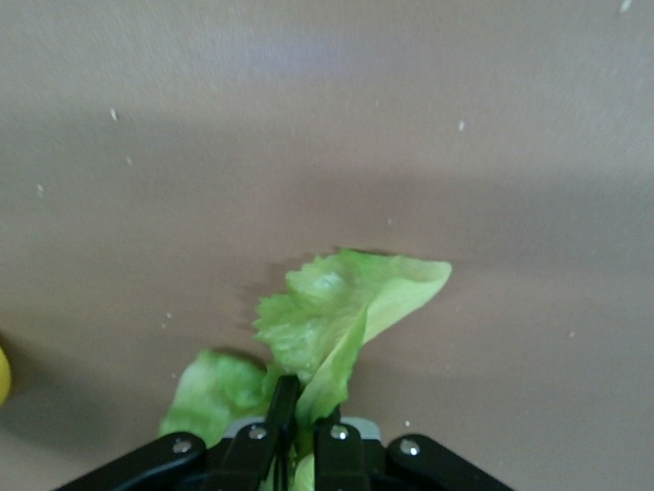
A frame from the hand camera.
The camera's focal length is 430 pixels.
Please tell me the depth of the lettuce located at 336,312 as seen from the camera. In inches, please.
5.8
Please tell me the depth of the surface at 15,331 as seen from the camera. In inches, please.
6.7
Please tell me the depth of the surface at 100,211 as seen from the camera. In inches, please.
6.1
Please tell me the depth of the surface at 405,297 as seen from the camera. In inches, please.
5.7
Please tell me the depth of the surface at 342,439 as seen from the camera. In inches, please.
4.5
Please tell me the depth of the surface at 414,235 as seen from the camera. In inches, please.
5.7
